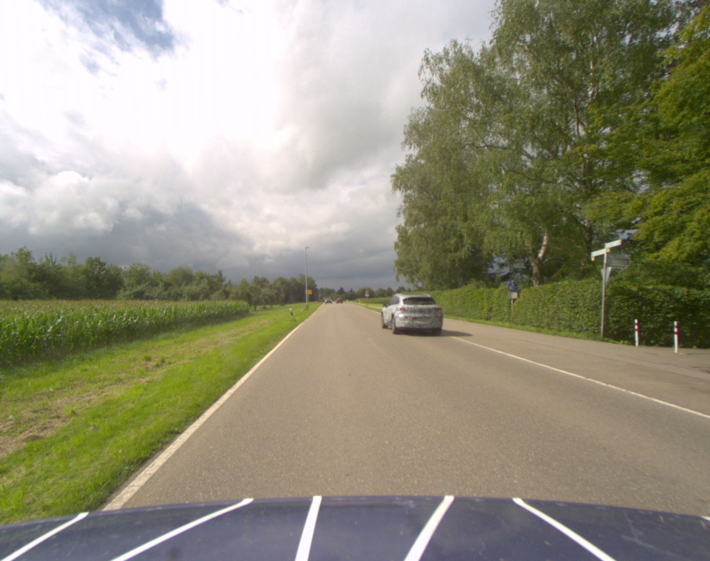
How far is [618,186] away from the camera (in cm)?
1805

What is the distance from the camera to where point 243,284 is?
61608 mm

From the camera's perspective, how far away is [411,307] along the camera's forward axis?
13.7 m

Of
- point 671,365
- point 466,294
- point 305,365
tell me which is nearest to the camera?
point 305,365

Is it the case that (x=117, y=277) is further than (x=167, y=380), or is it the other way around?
(x=117, y=277)

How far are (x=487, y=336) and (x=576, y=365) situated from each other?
700cm

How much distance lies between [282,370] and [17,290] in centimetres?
6318

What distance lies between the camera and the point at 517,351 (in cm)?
1185

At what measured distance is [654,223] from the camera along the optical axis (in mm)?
9922

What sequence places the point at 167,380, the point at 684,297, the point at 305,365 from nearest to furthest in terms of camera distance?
the point at 167,380 → the point at 305,365 → the point at 684,297

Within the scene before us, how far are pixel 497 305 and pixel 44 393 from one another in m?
23.2

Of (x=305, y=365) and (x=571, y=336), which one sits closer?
(x=305, y=365)

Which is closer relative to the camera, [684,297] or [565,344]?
[565,344]

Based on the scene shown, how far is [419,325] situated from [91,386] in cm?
964

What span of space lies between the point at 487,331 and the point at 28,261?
6926 centimetres

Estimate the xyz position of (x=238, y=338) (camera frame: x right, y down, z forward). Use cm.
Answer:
(-522, 261, 1666)

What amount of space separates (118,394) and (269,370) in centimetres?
317

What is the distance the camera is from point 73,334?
12331 mm

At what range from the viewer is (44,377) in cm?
899

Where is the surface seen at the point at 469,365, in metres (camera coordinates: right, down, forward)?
(2.60, 2.01, 9.25)

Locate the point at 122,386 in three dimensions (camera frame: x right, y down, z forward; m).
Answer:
(-5.31, 2.42, 8.26)

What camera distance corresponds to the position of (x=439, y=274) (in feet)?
140

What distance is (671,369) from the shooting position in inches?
390
